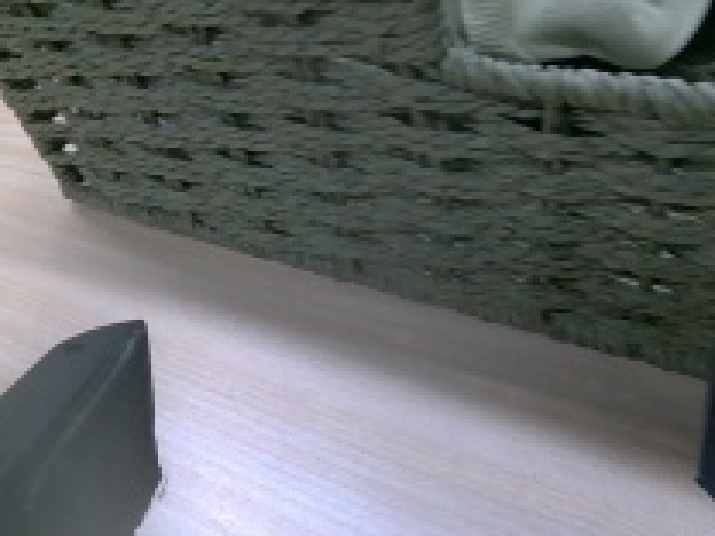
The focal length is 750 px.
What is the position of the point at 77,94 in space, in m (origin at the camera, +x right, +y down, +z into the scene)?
(-0.077, -0.048, 0.210)

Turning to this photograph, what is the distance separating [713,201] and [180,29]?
11.7 centimetres

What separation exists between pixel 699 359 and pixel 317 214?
96 millimetres

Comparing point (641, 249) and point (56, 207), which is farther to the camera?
point (56, 207)

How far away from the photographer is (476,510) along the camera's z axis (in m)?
0.155

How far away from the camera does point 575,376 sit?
0.562 ft

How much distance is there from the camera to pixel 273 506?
165 millimetres

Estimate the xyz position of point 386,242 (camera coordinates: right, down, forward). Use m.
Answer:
(0.007, -0.006, 0.185)

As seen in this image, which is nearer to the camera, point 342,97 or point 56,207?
point 342,97

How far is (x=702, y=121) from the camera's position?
123mm

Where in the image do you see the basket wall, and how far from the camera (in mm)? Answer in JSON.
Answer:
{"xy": [458, 197], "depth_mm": 163}

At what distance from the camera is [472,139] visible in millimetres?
150

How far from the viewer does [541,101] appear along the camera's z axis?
0.137 m

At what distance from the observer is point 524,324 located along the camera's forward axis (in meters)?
0.181

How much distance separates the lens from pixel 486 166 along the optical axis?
15.3 cm

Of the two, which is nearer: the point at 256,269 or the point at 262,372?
the point at 262,372

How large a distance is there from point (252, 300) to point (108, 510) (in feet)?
0.423
